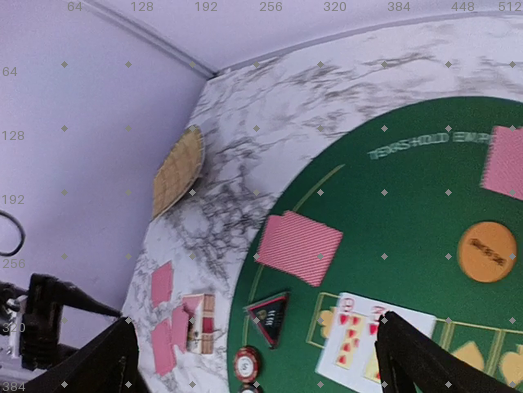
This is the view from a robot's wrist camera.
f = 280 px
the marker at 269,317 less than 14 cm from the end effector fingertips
Nope

